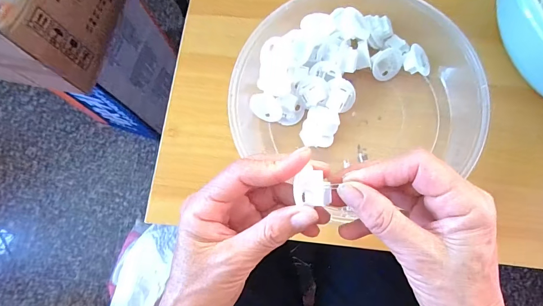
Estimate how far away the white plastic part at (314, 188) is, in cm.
21.7
